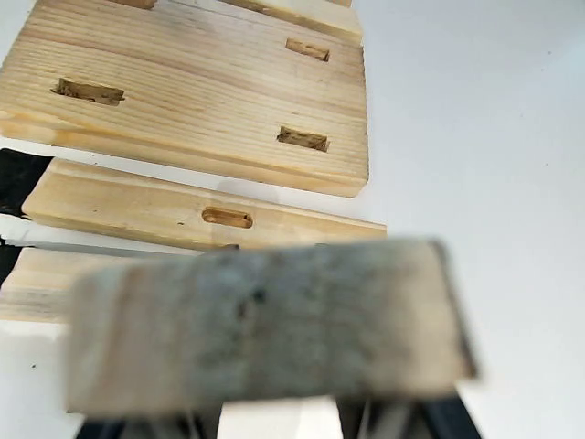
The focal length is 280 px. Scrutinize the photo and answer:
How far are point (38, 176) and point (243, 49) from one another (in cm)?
14.4

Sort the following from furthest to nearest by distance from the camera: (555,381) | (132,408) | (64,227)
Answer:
(555,381), (64,227), (132,408)

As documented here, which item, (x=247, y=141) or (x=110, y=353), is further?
(x=247, y=141)

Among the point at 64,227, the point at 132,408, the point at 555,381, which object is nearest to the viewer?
the point at 132,408

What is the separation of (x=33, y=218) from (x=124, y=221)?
0.044 meters

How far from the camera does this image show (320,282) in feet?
0.197

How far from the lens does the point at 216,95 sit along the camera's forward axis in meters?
0.170

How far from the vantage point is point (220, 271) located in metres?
0.063

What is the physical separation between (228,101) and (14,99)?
0.366 ft

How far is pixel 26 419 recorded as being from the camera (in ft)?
0.377

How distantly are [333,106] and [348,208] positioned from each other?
2.77 inches

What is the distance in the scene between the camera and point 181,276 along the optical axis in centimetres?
6.0

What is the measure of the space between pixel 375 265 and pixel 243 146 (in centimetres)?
12.6

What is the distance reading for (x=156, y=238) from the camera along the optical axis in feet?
0.475

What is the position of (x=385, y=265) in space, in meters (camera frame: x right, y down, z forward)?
(0.022, 0.007, 0.062)

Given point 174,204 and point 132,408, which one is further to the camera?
point 174,204

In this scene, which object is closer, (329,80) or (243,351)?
(243,351)

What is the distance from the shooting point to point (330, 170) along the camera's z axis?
175 mm

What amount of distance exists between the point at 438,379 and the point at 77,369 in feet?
0.211

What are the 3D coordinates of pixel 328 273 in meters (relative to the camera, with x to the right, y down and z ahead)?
(0.009, 0.009, 0.061)

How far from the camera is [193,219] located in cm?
15.0

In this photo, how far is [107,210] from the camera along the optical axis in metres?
0.141

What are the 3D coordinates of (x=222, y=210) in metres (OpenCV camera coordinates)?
(-0.037, -0.014, 0.157)
